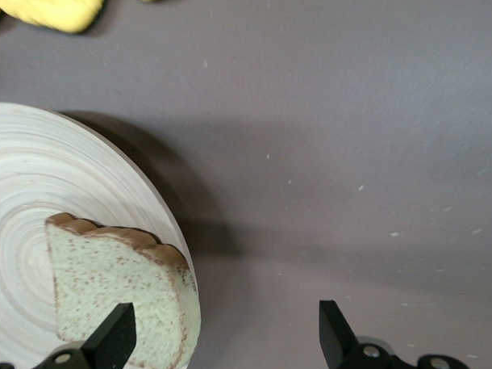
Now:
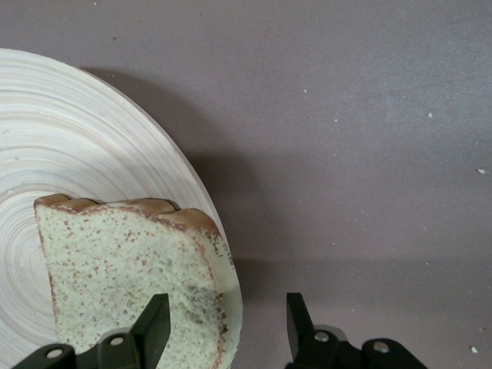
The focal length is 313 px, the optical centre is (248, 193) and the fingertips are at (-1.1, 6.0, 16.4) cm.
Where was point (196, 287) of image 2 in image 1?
[167, 305]
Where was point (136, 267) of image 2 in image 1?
[124, 283]
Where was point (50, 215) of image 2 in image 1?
[58, 233]
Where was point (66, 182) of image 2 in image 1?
[72, 204]
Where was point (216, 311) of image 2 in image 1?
[180, 324]
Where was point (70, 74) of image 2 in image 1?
[82, 133]
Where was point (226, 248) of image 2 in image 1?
[192, 278]
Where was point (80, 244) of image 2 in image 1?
[80, 258]
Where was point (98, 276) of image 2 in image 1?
[94, 284]
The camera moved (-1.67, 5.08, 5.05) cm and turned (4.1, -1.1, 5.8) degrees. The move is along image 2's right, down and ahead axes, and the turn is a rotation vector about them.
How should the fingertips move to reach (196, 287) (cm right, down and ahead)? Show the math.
In image 1: (167, 305)
Lens distortion: small
Corrected for the turn = (167, 305) rotated by (-4.1, 1.1, -5.8) degrees = (184, 338)
Disparity in y = 338 − 287 = 51 px
Pixels from centre = 338 − 193 = 145 px
Depth = (focal length × move down − pixels from centre × move ahead) / disparity = (313 × 5.08 − 145 × 5.05) / 51 = (1590.04 − 732.25) / 51 = 857.79 / 51 = 16.8 cm
Right of the camera = (x − centre x) × depth / focal length = (196 − 248) × 16.8 / 313 = -2.8 cm
Down from the camera = (y − centre y) × depth / focal length = (287 − 193) × 16.8 / 313 = 5.0 cm
From the fingertips = (right, down, depth) − fingertips = (-2.8, 5.0, 16.8) − (-1.1, 6.0, 16.4) = (-1.7, -1.0, 0.4) cm
Between the fingers? maybe
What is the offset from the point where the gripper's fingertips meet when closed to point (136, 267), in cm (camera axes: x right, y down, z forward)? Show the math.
In image 1: (124, 283)
Lens distortion: small
Corrected for the turn = (124, 283) rotated by (-4.1, 1.1, -5.8) degrees = (139, 319)
Disparity in y = 319 − 267 = 52 px
Pixels from centre = 319 − 193 = 126 px
Depth = (focal length × move down − pixels from centre × move ahead) / disparity = (313 × 5.08 − 126 × 5.05) / 52 = (1590.04 − 636.3) / 52 = 953.74 / 52 = 18.3 cm
Right of the camera = (x − centre x) × depth / focal length = (136 − 248) × 18.3 / 313 = -6.5 cm
Down from the camera = (y − centre y) × depth / focal length = (267 − 193) × 18.3 / 313 = 4.3 cm
From the fingertips = (right, down, depth) − fingertips = (-6.5, 4.3, 18.3) − (-1.1, 6.0, 16.4) = (-5.4, -1.7, 1.9) cm
Between the fingers? no
